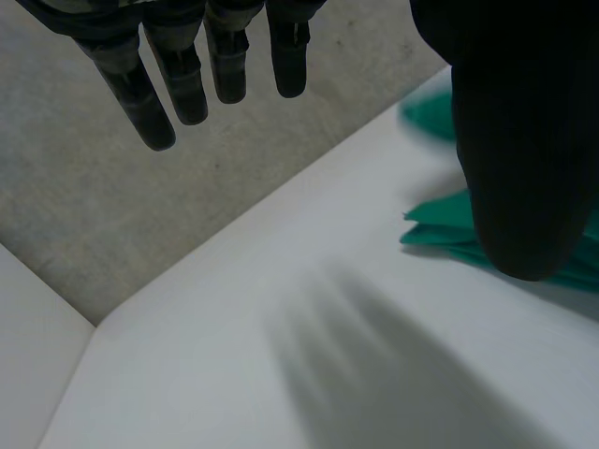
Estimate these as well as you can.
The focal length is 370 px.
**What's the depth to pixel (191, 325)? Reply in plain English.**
It's 17.9 in away.

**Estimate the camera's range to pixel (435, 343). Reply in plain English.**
Its depth is about 9.1 in.

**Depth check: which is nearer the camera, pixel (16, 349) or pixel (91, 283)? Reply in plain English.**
It's pixel (16, 349).

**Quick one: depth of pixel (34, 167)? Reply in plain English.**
About 23.2 in from the camera.

